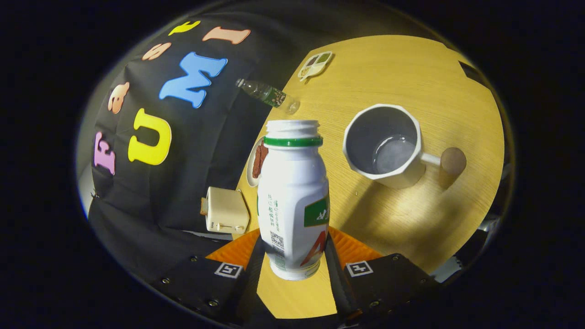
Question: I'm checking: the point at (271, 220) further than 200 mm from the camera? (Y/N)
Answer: N

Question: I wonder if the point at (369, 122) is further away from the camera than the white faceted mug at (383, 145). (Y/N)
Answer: N

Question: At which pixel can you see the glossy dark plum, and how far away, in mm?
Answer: I can't answer that: there isn't a glossy dark plum in the photo.

